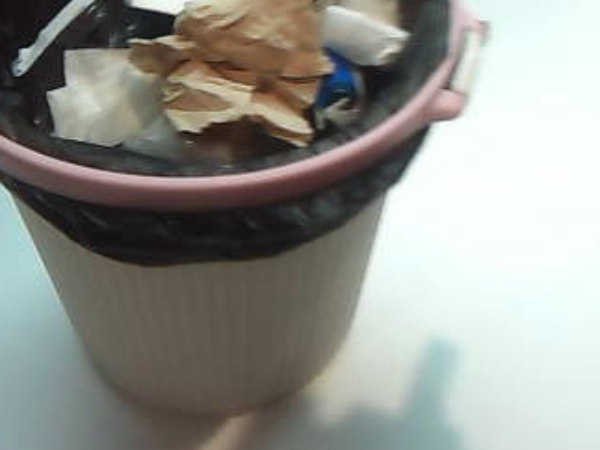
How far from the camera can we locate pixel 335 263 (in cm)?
43.3

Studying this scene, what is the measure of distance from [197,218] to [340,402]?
261 mm

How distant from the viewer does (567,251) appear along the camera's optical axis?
632 millimetres

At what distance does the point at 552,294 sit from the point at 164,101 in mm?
356

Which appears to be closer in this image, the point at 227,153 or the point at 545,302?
the point at 227,153

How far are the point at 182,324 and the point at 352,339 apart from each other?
171 mm

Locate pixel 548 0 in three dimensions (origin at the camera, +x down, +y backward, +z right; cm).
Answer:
(-22.6, -82.1, 25.0)

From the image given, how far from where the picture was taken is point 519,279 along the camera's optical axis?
61.5 centimetres

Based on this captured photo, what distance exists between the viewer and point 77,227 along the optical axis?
358 mm

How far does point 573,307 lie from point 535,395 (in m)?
0.079

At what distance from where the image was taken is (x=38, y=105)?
39.1 cm

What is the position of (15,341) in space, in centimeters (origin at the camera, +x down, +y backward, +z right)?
(7.5, -57.8, -18.4)

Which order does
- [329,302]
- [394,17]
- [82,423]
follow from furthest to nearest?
[82,423], [329,302], [394,17]

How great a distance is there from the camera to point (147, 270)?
39.6 cm

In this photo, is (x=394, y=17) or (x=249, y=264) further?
(x=394, y=17)

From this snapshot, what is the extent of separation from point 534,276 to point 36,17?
389 mm

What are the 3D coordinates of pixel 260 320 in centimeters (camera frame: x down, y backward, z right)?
(4.9, -44.6, -2.0)

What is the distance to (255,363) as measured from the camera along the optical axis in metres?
0.492

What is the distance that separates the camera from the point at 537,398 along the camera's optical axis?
0.557 m

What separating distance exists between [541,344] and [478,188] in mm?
143

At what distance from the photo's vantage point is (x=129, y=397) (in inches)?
21.83

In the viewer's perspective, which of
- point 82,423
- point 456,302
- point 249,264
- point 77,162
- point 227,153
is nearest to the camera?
point 77,162

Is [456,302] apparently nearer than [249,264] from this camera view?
No
